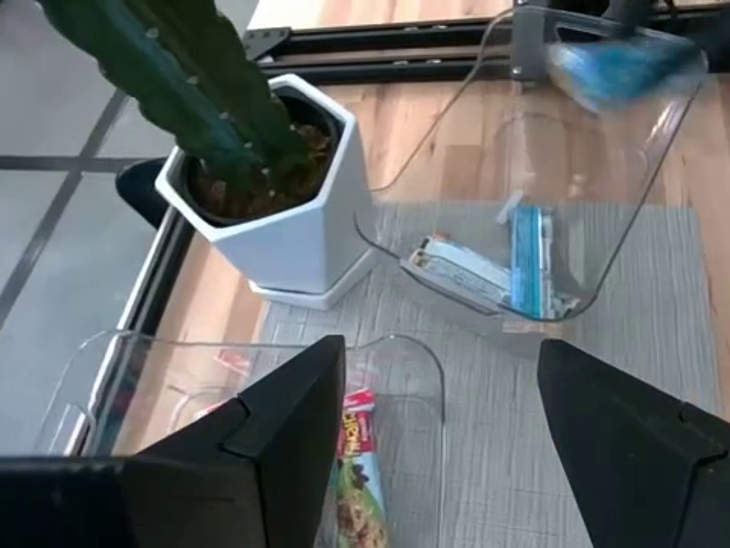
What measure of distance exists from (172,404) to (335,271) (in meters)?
0.184

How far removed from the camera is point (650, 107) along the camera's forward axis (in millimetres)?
453

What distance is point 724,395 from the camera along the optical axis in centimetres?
32.2

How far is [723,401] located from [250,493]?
378 mm

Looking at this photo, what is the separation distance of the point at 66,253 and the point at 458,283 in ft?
6.052

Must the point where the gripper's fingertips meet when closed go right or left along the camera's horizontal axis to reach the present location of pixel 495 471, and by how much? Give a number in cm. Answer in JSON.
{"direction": "right", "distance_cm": 7.3}

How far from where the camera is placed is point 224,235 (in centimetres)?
32.1

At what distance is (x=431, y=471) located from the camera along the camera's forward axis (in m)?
0.353

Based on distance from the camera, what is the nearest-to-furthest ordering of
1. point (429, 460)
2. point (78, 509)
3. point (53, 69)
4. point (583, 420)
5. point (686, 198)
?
point (78, 509) → point (583, 420) → point (429, 460) → point (686, 198) → point (53, 69)

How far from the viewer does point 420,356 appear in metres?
0.396

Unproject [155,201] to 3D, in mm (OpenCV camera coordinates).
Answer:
(-224, -78, 552)

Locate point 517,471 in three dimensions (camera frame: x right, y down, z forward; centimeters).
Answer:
(10.8, 13.9, 33.7)

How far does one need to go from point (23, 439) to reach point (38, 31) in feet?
7.236

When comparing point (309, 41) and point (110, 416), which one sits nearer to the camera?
point (110, 416)

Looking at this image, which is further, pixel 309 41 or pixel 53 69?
pixel 53 69

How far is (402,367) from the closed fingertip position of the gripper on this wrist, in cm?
29.3

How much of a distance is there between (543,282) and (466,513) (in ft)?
0.593

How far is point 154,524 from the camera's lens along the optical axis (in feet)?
0.133

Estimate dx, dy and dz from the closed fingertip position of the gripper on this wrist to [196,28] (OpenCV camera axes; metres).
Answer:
(-0.099, -0.137, 0.132)

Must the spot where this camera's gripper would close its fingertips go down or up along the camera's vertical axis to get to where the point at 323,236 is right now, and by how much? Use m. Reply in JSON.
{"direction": "up", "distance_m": 0.046}

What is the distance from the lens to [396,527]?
34.2cm

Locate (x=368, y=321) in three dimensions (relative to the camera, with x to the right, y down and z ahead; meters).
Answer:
(0.004, 0.041, 0.422)

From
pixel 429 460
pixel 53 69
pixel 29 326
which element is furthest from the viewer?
pixel 53 69

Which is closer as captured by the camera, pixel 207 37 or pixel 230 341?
pixel 207 37

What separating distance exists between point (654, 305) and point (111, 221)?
1.888 m

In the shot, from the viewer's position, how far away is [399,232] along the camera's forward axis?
45.7 centimetres

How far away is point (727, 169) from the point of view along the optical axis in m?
0.402
